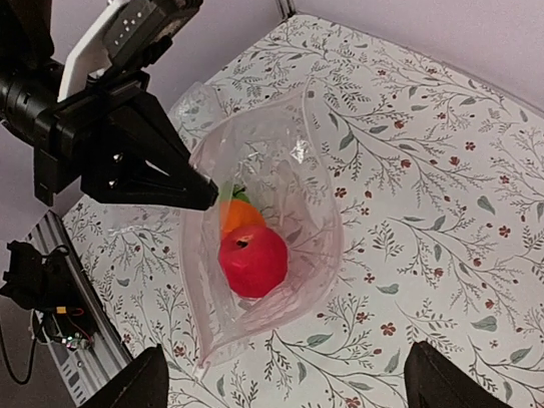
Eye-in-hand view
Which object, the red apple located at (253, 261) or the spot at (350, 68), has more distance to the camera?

spot at (350, 68)

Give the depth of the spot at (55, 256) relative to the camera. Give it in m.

0.551

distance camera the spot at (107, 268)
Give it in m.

0.517

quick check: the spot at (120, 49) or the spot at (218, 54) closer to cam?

spot at (120, 49)

